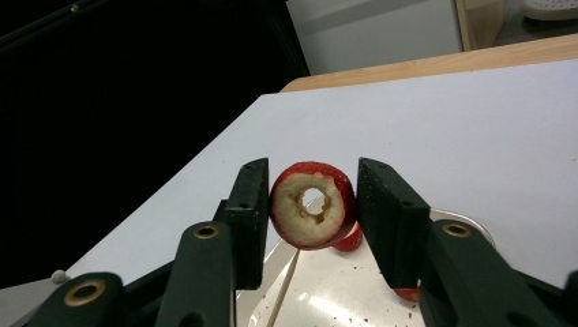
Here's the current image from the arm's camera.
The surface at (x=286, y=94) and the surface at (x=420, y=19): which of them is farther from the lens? the surface at (x=420, y=19)
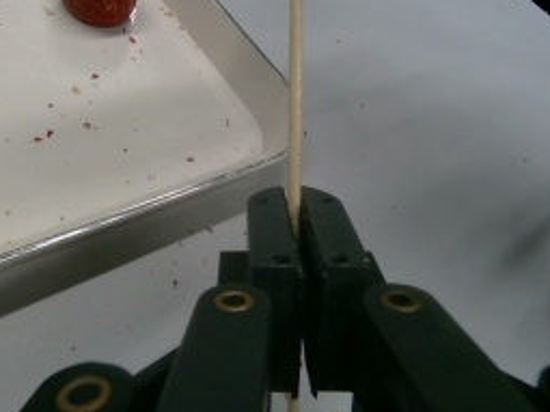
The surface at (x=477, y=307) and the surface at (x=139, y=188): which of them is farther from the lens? the surface at (x=477, y=307)
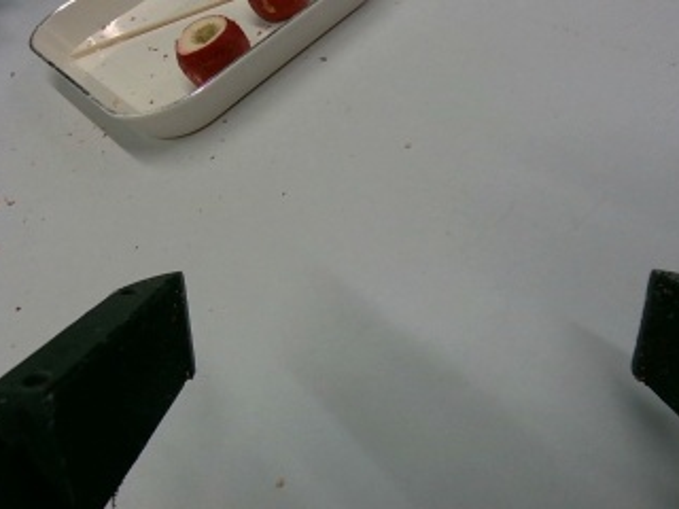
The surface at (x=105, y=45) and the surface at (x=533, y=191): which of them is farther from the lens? the surface at (x=105, y=45)
